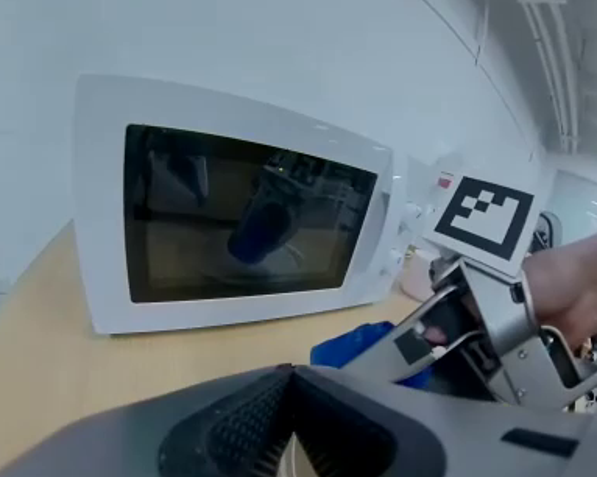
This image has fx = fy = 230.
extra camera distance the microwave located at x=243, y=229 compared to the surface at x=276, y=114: 3.8 centimetres
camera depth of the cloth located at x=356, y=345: 17.0 centimetres
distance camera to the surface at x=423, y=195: 33.3 centimetres
